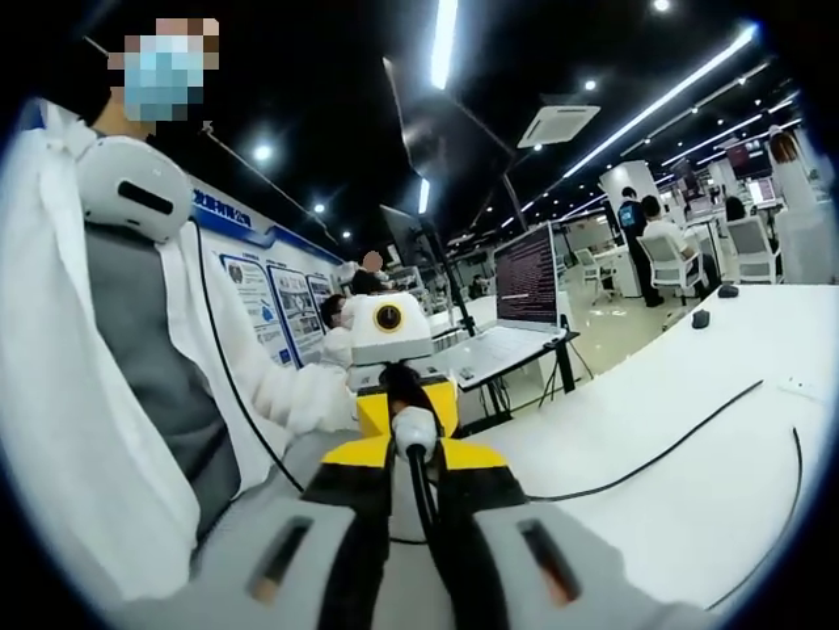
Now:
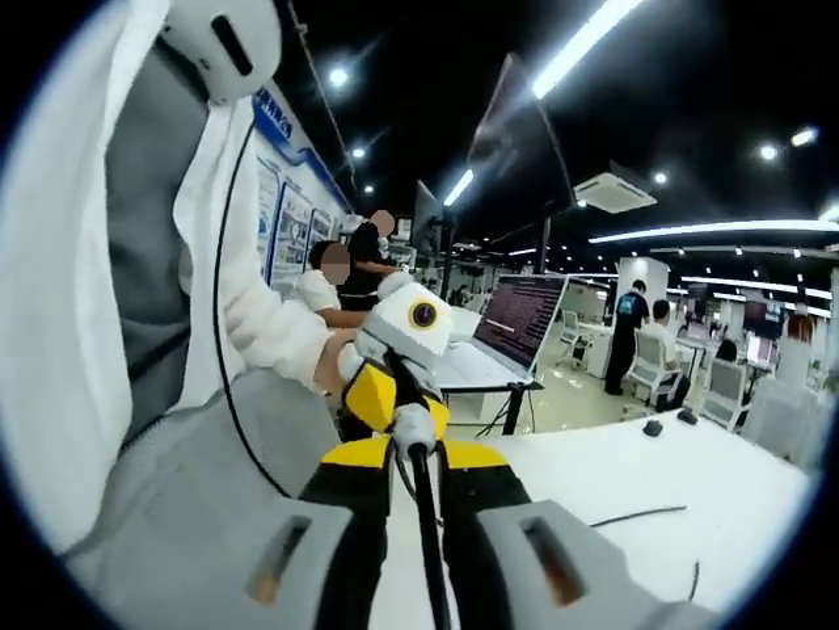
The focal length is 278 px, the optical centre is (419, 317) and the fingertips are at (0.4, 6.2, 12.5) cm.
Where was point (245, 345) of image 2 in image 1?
[285, 420]
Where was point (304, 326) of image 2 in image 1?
[325, 381]
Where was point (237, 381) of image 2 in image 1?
[289, 451]
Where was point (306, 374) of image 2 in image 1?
[348, 420]
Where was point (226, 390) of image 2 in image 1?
[282, 462]
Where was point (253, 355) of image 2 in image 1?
[295, 424]
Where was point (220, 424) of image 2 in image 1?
[289, 492]
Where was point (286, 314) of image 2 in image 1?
[304, 379]
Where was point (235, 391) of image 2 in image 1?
[289, 461]
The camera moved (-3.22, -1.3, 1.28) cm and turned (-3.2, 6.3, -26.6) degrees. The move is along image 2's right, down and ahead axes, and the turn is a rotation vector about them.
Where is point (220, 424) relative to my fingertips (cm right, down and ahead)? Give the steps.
Match in image 1: (289, 492)
Lens distortion: large, but it has little effect on this depth
Corrected for the turn = (289, 492) rotated by (3.2, -6.3, 26.6) degrees = (189, 397)
Disparity in x = 189 − 220 = -31 px
Pixels from centre = 189 − 419 = -230 px
Depth = (focal length × move right − pixels from centre × move ahead) / disparity = (278 × (-3.22) − (-230) × 1.28) / (-31) = (-895.16 − (-294.4)) / (-31) = -600.76 / (-31) = 19.4 cm
Right of the camera ≈ -18.3 cm
Down from the camera ≈ 9.9 cm
Offset = (right, down, depth) − fingertips = (-18.3, 9.9, 19.4) − (0.4, 6.2, 12.5) = (-18.7, 3.7, 6.9) cm
Would closing now pinch that exact spot? no
